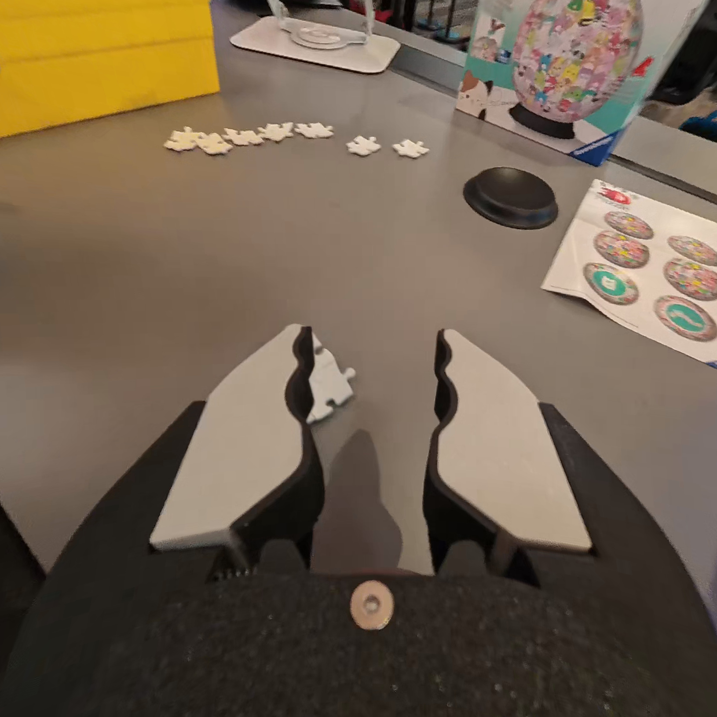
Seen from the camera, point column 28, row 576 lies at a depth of 16 centimeters.
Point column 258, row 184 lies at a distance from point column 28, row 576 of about 30 centimeters.
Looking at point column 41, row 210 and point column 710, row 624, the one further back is point column 41, row 210.
